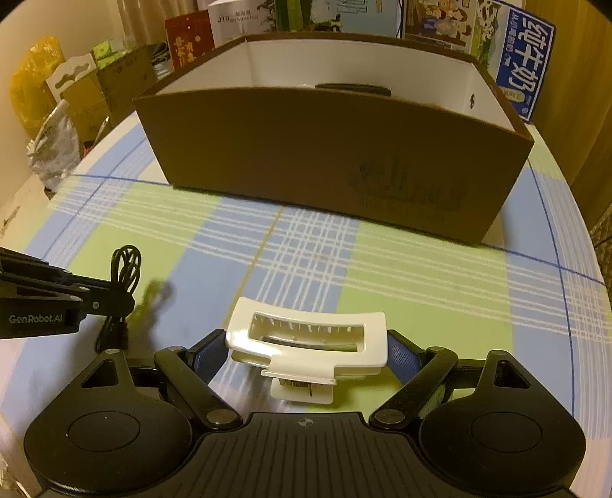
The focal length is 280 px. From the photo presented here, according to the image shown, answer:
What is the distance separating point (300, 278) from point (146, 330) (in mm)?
134

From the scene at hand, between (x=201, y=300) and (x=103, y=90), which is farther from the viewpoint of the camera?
(x=103, y=90)

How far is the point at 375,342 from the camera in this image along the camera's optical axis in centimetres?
12.9

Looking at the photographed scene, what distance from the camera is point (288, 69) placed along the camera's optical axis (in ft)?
1.199

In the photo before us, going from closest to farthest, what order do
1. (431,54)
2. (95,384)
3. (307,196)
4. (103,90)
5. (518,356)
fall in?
(95,384)
(518,356)
(307,196)
(431,54)
(103,90)

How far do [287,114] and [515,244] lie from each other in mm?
244

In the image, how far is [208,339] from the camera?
0.119m

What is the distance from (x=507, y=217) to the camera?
250 millimetres

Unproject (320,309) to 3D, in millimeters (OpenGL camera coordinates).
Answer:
(11, -33, -210)

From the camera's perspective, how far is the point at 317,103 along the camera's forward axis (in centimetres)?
17.2

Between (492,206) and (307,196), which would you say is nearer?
(492,206)

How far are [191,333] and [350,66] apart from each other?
393mm

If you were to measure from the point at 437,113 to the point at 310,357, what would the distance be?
162 millimetres

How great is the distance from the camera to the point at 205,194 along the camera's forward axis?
0.292 m

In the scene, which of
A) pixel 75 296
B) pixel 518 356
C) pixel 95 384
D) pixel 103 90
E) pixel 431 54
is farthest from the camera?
pixel 103 90

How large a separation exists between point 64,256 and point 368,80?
47.1cm

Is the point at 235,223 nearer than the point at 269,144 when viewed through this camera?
No

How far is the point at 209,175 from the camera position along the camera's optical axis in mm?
267

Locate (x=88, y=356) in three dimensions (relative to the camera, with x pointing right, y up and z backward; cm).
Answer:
(-18.9, -8.0, -18.7)

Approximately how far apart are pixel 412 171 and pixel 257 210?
0.149 meters

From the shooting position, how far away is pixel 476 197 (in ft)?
0.620

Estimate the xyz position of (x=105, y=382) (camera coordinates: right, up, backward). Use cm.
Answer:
(-6.3, -3.7, -6.8)

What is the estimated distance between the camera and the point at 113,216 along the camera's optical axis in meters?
0.287
